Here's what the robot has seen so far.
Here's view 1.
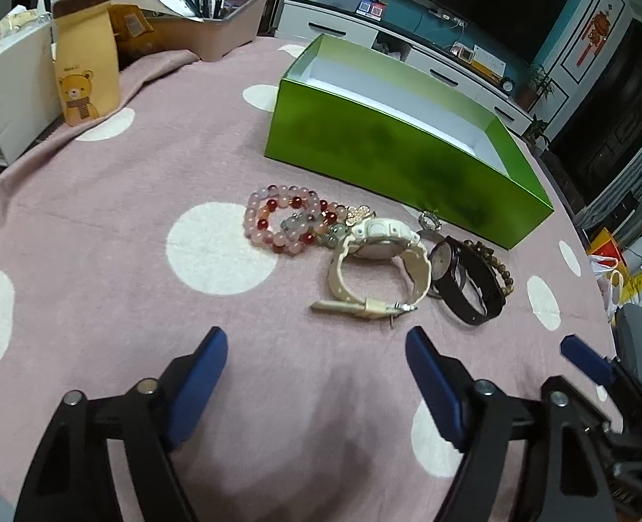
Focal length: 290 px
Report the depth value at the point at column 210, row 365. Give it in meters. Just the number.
0.094
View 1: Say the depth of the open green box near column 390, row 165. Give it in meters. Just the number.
0.211
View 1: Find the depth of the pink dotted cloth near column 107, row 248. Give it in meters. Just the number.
0.142
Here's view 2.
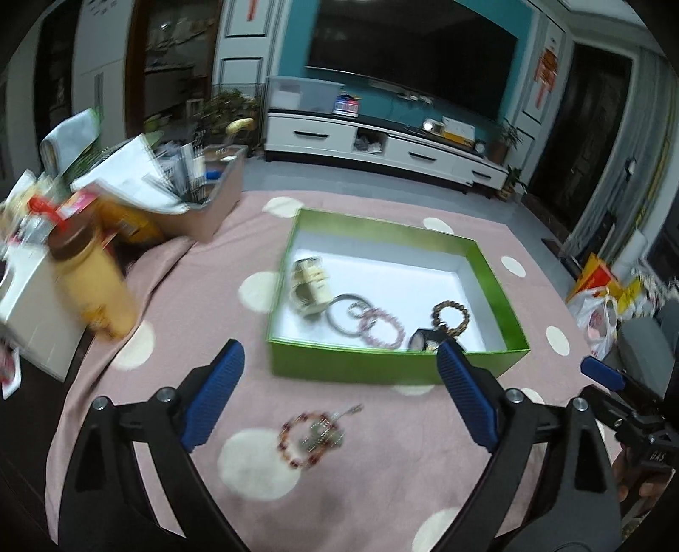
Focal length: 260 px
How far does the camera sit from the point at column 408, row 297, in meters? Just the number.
0.356
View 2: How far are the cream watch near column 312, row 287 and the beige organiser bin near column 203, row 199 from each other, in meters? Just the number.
0.231
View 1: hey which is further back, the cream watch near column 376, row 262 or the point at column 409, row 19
point at column 409, row 19
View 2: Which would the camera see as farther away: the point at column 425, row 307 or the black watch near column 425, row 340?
point at column 425, row 307
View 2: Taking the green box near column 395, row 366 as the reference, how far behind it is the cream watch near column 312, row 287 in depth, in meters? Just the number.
0.040
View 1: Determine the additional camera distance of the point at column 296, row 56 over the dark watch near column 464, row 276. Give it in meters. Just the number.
0.158
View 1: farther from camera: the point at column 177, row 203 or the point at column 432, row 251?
point at column 432, row 251
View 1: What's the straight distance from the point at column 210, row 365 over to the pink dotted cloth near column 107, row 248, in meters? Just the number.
0.114
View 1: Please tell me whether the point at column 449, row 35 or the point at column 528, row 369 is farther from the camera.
point at column 449, row 35
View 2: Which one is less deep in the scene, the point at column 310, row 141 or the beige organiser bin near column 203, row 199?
beige organiser bin near column 203, row 199
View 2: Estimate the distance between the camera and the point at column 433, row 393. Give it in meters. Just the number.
0.258
